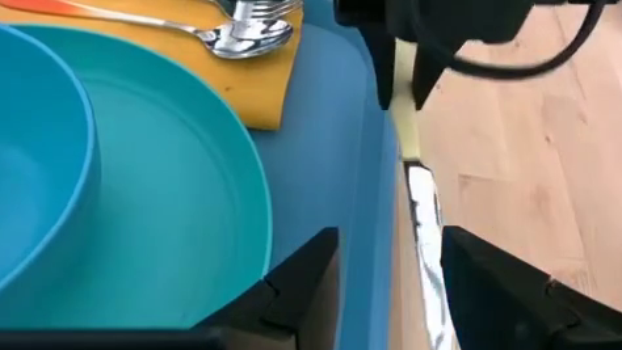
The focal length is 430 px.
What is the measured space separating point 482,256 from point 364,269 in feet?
0.530

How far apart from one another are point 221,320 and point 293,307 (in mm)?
11

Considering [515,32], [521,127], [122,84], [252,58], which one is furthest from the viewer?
[521,127]

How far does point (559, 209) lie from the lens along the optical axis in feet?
0.989

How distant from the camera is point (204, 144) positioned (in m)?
0.263

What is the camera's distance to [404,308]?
0.247m

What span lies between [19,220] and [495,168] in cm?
29.2

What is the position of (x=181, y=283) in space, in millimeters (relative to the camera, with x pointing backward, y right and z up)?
(-225, -66, -56)

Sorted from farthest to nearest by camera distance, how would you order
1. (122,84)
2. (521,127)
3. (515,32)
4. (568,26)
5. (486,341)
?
(568,26)
(521,127)
(122,84)
(515,32)
(486,341)

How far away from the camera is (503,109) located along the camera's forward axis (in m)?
0.344

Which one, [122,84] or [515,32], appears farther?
[122,84]

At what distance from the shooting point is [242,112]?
0.935 ft

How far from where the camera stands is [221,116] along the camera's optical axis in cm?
25.6

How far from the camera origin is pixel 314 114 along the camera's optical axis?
307mm

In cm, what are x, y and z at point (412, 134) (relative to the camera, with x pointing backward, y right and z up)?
(-23.7, 5.8, 2.3)

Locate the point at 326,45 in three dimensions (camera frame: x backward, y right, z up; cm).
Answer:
(-34.3, 1.3, 10.5)

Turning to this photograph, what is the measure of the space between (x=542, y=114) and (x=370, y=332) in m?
0.253

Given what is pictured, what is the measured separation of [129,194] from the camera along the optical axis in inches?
9.83

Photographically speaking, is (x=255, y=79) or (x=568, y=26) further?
(x=568, y=26)

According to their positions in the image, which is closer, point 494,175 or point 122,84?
point 122,84

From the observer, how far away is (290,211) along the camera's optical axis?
26.7 cm

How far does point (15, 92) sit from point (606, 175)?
1.308 feet

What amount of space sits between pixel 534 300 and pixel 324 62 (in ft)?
0.960
